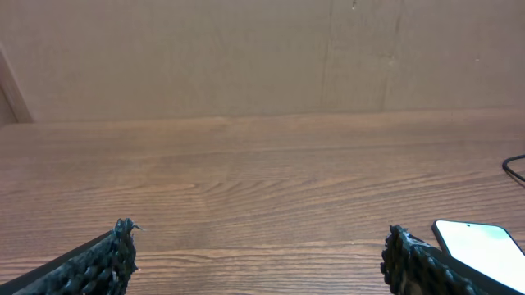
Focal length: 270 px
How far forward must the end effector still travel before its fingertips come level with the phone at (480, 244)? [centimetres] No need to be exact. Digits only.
14
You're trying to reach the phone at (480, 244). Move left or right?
right
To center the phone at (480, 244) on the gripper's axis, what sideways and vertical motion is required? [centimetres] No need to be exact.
24 right; 15 down
